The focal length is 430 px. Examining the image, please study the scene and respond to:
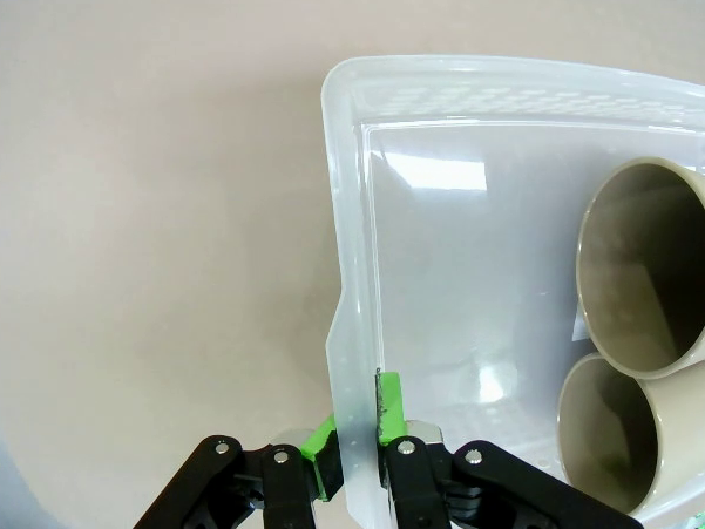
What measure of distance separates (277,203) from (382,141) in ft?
0.201

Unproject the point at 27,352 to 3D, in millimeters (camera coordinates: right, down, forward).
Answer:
(-246, 65, 250)

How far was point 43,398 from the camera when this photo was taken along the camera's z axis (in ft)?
0.863

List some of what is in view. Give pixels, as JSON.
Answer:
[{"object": "basket", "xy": [452, 80]}]

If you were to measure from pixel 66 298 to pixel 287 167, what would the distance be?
6.76 inches

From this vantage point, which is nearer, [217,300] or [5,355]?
[217,300]

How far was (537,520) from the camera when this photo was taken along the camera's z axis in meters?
0.075

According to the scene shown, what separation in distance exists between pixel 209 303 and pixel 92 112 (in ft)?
0.418

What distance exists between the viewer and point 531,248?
7.66 inches

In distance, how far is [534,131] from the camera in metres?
0.177

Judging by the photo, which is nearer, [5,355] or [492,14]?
[492,14]

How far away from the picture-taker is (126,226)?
8.42 inches

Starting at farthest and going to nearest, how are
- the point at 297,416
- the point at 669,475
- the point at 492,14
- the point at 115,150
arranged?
the point at 297,416, the point at 115,150, the point at 492,14, the point at 669,475

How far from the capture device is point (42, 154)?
0.201m

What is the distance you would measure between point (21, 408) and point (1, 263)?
5.42 inches

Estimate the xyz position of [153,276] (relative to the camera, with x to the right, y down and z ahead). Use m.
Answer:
(-0.113, 0.006, 0.222)

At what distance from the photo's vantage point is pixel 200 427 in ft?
0.838

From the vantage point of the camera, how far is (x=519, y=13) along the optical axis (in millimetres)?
168
